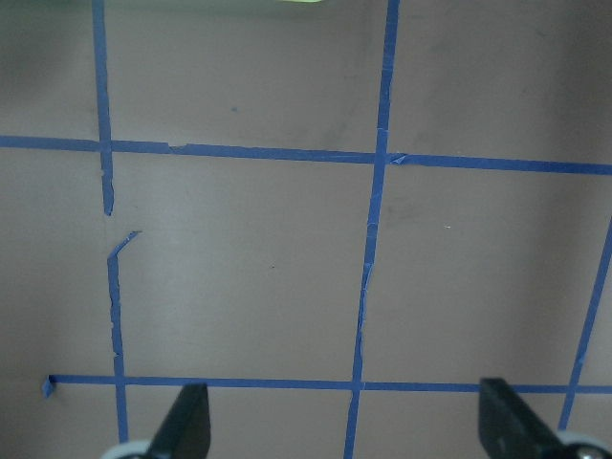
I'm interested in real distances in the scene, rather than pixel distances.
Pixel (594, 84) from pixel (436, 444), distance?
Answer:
39.9 cm
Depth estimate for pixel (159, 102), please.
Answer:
38.2 cm
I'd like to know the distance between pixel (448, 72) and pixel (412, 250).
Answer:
16.4 cm
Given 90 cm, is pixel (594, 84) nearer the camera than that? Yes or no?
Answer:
yes
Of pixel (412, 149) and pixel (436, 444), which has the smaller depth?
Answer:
pixel (412, 149)
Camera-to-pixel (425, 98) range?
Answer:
39.0 cm
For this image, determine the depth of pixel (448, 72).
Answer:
38.4 cm
